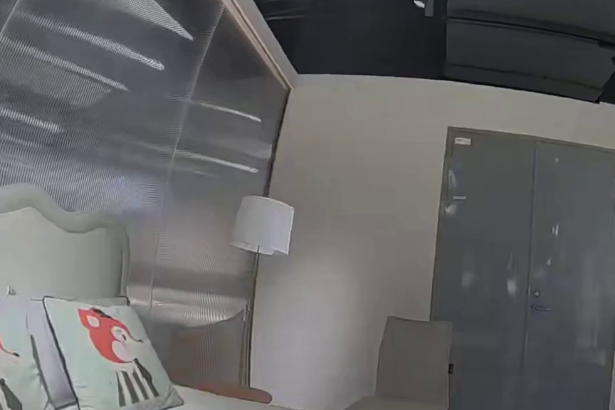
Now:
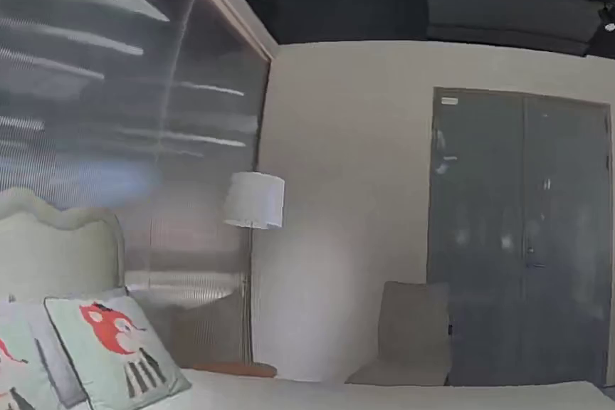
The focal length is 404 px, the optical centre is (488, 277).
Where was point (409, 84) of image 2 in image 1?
[424, 122]
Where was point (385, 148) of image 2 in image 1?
[396, 184]
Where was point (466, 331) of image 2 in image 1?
[467, 372]
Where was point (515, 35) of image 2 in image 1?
[530, 79]
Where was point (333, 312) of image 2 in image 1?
[334, 344]
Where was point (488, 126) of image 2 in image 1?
[499, 168]
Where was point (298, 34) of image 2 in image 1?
[318, 65]
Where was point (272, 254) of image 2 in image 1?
[277, 282]
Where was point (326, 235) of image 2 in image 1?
[332, 267]
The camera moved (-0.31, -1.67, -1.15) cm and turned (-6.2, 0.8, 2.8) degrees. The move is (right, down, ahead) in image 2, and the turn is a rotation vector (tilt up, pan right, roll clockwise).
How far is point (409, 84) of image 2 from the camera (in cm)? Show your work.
Same point in image 1: (424, 122)
Lens distortion: too large to triangulate
Depth ~ 289.7 cm
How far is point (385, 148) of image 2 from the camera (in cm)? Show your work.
Same point in image 1: (396, 184)
Lens distortion: too large to triangulate
Depth ~ 288.6 cm
